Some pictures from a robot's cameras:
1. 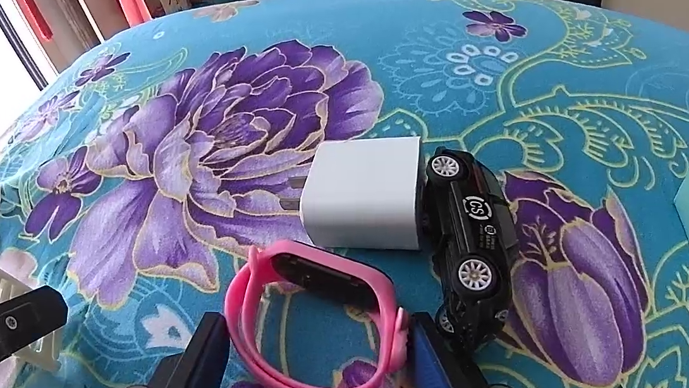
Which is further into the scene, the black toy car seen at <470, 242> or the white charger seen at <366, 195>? The white charger
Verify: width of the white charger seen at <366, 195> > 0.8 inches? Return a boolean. True
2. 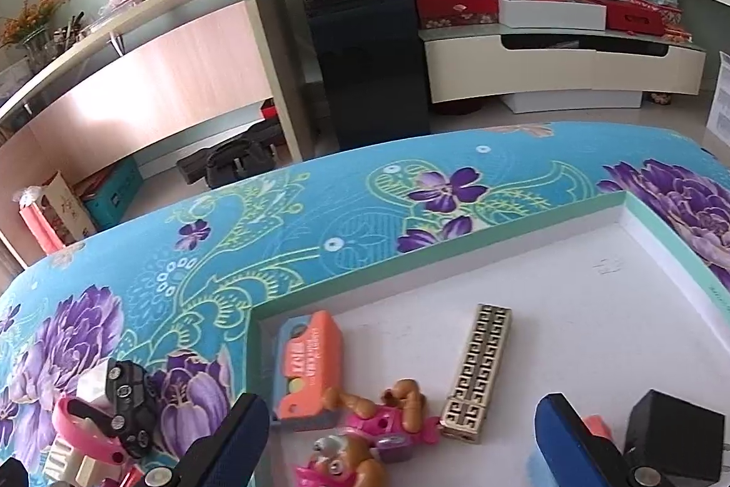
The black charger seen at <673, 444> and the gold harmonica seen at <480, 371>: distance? Approx. 4.3 inches
